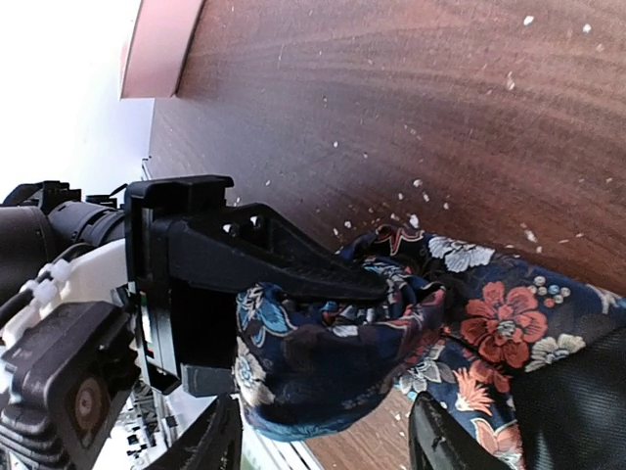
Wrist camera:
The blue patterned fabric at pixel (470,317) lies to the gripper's right.
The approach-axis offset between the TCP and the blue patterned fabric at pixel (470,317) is 0.022 m.
